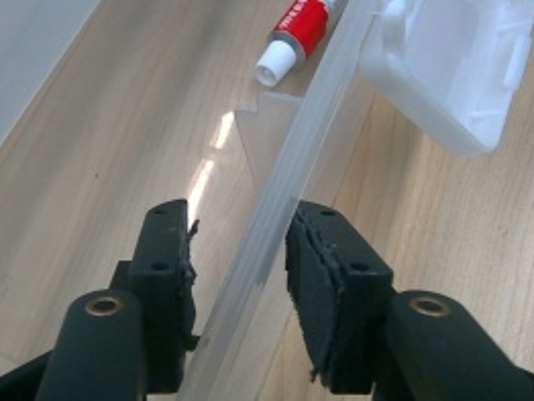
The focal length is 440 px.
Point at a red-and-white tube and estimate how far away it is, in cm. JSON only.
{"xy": [298, 31], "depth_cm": 20.4}
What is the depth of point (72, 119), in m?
0.246
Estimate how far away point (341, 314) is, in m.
0.075
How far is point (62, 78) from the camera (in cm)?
26.0
